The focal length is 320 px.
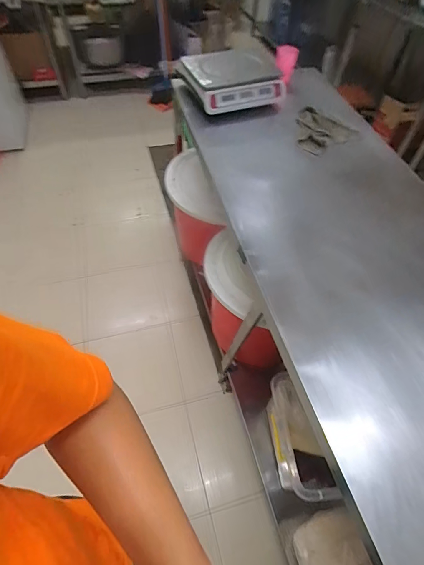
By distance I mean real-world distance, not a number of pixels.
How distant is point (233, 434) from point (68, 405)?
1.227 meters

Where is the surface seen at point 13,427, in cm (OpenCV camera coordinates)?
(-13.6, 10.0, 21.9)

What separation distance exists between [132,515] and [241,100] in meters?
1.255

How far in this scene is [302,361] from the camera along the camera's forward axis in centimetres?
90.4

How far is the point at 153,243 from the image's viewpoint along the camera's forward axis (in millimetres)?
1834

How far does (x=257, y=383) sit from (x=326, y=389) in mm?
466

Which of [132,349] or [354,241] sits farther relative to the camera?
[132,349]

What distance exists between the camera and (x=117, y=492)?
27.3 cm

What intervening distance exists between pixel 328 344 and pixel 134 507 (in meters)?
0.731

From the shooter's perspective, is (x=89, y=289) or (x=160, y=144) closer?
(x=89, y=289)

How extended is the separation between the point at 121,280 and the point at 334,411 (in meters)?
1.272

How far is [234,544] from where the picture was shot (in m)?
1.150

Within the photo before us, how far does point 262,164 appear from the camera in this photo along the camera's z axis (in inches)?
44.54

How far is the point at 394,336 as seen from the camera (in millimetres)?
856

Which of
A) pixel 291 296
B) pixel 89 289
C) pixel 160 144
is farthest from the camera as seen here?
pixel 160 144

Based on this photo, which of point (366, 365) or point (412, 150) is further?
point (412, 150)

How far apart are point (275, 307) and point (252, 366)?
57.4 centimetres

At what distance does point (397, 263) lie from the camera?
789 mm

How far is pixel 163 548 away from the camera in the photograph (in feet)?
0.792

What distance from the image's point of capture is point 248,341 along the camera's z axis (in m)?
1.301

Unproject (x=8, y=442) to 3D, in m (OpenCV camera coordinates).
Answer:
(-0.140, 0.110, 0.219)

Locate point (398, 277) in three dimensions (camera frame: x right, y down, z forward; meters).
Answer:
(0.468, -0.012, 0.799)

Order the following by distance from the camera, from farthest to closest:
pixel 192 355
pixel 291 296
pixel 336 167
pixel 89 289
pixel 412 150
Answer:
pixel 412 150
pixel 89 289
pixel 192 355
pixel 336 167
pixel 291 296
